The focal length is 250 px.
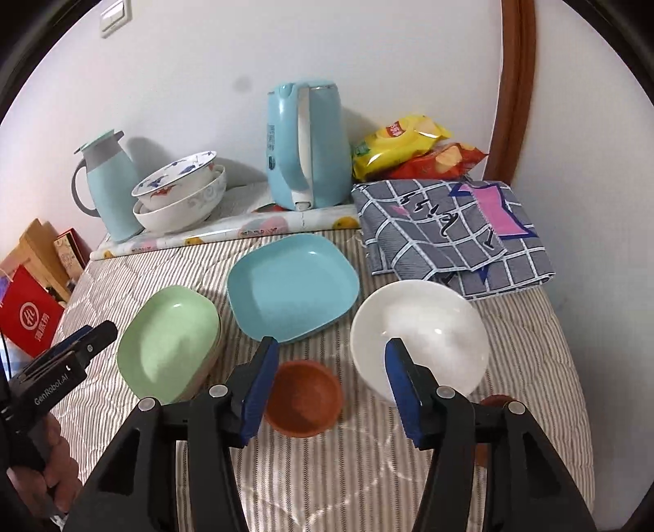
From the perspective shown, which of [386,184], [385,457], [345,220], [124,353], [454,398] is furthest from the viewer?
[345,220]

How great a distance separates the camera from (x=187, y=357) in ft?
0.787

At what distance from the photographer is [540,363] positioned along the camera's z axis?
0.698ft

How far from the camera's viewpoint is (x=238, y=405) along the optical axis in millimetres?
70

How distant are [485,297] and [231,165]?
0.527 m

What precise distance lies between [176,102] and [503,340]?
0.678 metres

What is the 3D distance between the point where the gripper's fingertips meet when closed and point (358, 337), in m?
0.077

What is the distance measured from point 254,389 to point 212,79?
52.2cm

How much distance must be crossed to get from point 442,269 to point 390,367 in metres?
0.166

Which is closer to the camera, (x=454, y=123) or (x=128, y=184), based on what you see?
(x=128, y=184)

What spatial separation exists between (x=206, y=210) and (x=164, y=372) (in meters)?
0.267

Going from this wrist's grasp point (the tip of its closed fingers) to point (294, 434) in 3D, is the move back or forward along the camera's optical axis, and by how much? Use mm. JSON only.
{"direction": "forward", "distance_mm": 44}

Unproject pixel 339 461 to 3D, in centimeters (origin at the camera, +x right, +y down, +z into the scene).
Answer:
(0.6, 16.2, 18.0)

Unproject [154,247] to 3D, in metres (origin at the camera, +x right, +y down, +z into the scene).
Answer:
(-0.318, -0.056, 0.366)

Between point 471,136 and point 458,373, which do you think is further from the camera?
point 471,136

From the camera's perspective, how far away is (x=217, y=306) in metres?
0.295

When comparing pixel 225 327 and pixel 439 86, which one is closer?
pixel 225 327

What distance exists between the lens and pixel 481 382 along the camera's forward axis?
0.213 meters

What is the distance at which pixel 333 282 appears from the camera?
0.976 ft

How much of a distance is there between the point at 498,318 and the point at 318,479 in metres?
0.268

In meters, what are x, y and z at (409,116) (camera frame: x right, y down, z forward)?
(0.142, -0.296, 0.375)

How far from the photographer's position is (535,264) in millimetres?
258

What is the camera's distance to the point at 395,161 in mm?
376

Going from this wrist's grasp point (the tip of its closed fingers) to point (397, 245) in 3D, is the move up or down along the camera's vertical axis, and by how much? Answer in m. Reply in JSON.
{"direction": "up", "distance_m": 0.072}

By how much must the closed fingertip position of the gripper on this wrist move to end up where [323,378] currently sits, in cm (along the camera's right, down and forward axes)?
(-0.9, 5.3, 8.3)

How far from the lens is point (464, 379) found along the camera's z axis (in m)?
0.178

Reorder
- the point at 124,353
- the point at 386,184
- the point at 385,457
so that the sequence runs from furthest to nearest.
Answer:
the point at 386,184
the point at 124,353
the point at 385,457
